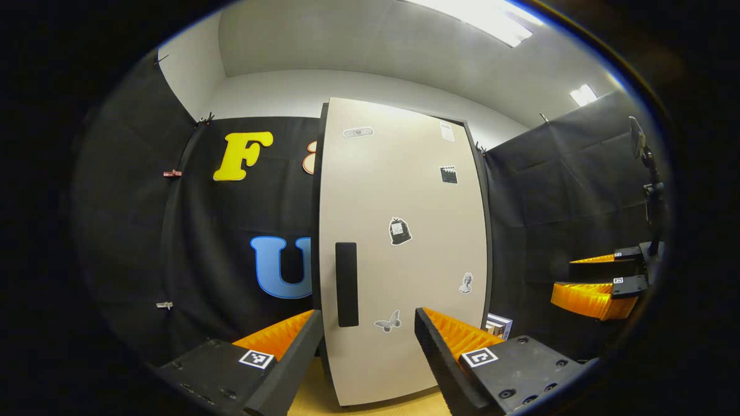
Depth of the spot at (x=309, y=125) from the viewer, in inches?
38.5 inches

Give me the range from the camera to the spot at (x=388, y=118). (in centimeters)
42.3 centimeters

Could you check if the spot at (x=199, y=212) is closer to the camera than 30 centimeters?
no

